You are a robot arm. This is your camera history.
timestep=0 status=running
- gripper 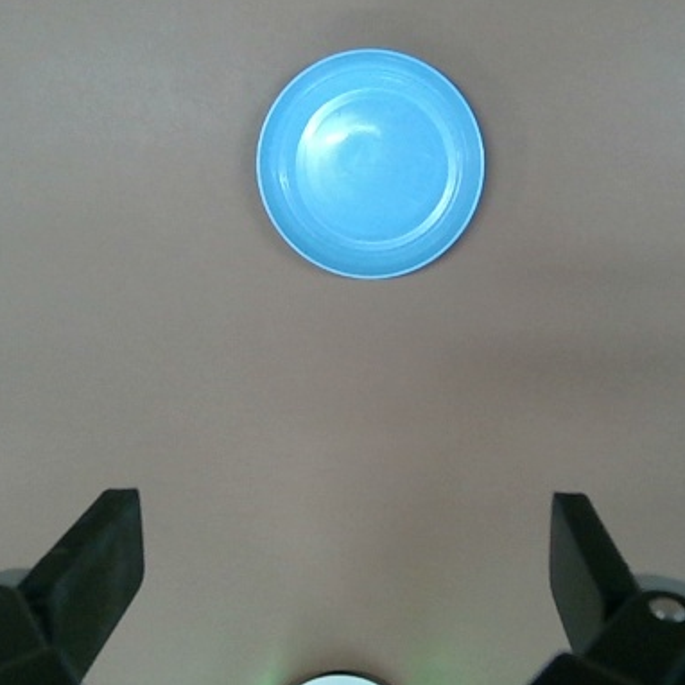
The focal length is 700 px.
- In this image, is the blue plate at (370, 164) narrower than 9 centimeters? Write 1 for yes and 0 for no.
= 0
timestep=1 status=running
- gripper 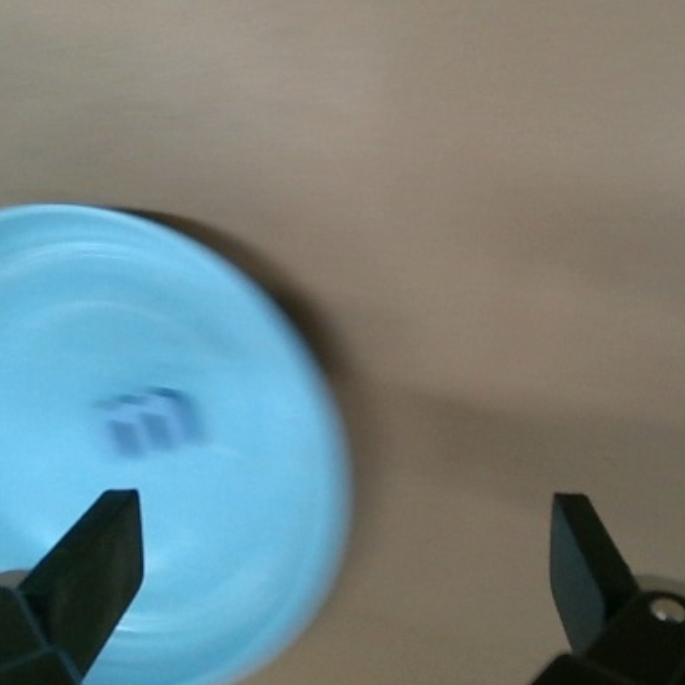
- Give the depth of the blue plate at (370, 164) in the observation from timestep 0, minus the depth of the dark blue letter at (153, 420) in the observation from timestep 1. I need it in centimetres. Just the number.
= 35.8
